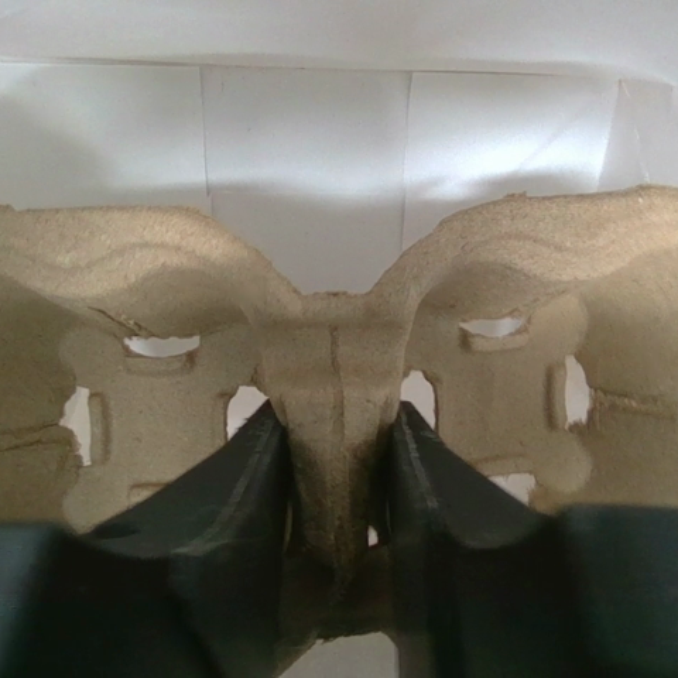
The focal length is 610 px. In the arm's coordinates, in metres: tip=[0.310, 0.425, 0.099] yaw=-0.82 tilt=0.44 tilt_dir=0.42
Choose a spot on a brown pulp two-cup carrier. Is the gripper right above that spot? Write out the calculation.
Brown pulp two-cup carrier: pixel (589, 324)
Going straight down, the gripper lands at: (332, 406)
Offset right in the image: about 0.073 m
Offset up in the image: about 0.010 m
Image right, in the arm's axes = (cos(yaw), sin(yaw)) = (cos(-0.82), sin(-0.82)) = (0.682, -0.731)
Image up, in the arm's axes = (-sin(yaw), cos(yaw)) = (0.731, 0.682)
Move = offset right * image right + offset up * image up = 0.073 * (0.682, -0.731) + 0.010 * (0.731, 0.682) = (0.057, -0.047) m
Target = tip + move = (0.310, 0.425) + (0.057, -0.047) = (0.367, 0.378) m
Length of the move = sqrt(0.057^2 + (-0.047)^2) = 0.074 m
Lined up (within 0.02 m)? 0.074 >= 0.02, so no
